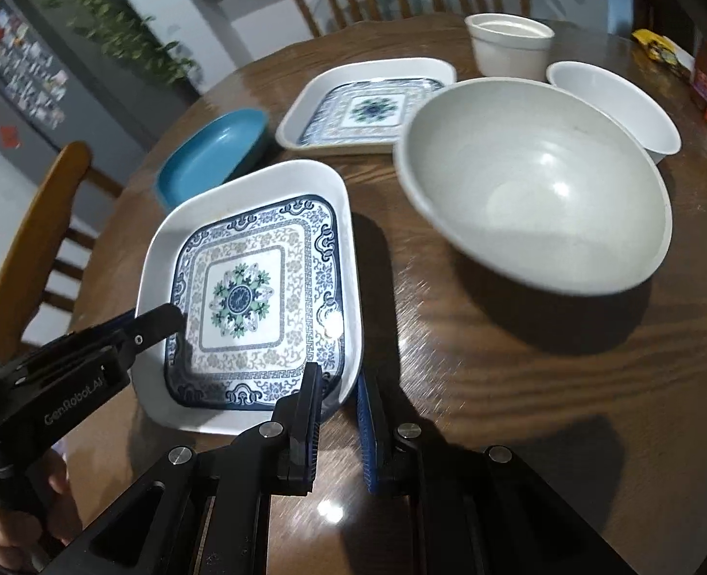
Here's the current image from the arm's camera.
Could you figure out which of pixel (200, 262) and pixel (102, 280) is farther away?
Pixel (102, 280)
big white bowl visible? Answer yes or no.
Yes
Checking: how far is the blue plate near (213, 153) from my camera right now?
About 28.0cm
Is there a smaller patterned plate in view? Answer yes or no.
Yes
